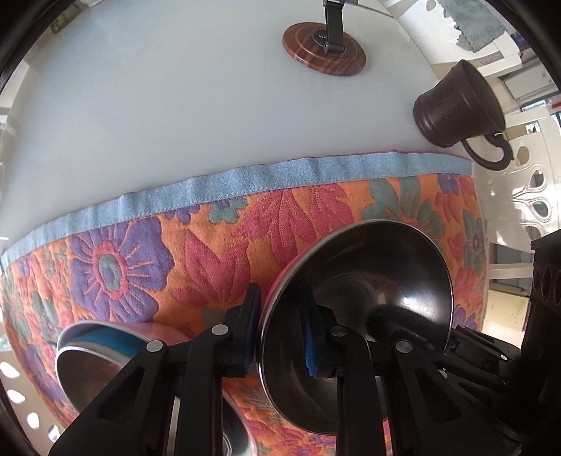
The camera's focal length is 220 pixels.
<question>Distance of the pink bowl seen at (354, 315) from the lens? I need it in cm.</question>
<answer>Approximately 14.3 cm.</answer>
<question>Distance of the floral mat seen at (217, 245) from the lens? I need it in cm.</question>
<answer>Approximately 14.4 cm.</answer>
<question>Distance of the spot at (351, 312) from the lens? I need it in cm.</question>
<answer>Approximately 14.2 cm.</answer>
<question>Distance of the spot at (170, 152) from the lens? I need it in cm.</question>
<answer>Approximately 14.6 cm.</answer>
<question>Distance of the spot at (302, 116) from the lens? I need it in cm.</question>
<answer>Approximately 16.1 cm.</answer>
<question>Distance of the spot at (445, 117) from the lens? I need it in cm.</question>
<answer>Approximately 13.7 cm.</answer>
